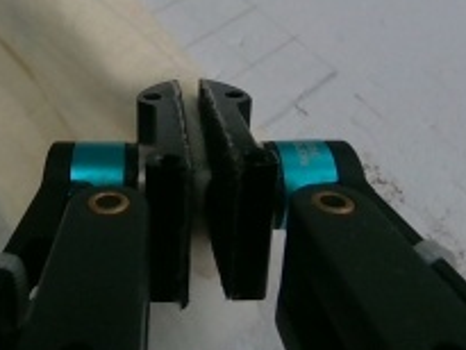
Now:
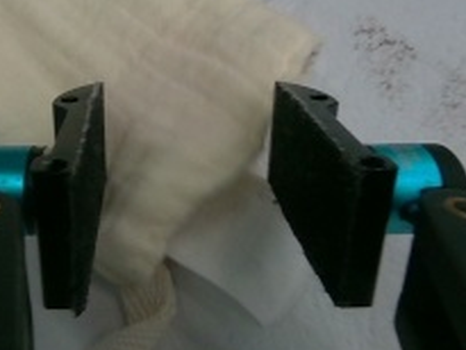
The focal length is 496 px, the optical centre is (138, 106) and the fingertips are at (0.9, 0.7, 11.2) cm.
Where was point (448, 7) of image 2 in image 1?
[440, 155]
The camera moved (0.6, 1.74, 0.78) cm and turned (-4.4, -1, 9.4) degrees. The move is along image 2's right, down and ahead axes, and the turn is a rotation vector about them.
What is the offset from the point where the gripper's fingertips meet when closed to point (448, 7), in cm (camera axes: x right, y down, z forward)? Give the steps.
In image 1: (440, 155)
Lens distortion: small
Corrected for the turn = (440, 155) rotated by (4.4, 1, -9.4) degrees = (453, 66)
Disparity in y = 66 − 7 = 59 px
Pixels from centre = 66 − 106 = -40 px
Depth = (focal length × move down − pixels from centre × move ahead) / disparity = (496 × 1.74 − (-40) × 0.78) / 59 = (863.04 − (-31.2)) / 59 = 894.24 / 59 = 15.2 cm
Right of the camera = (x − centre x) × depth / focal length = (448 − 138) × 15.2 / 496 = 9.5 cm
Down from the camera = (y − centre y) × depth / focal length = (7 − 106) × 15.2 / 496 = -3.0 cm
From the fingertips = (right, down, depth) − fingertips = (9.5, -3.0, 15.2) − (0.9, 0.7, 11.2) = (8.6, -3.7, 4.0) cm
Would the fingertips close on that exact spot? no
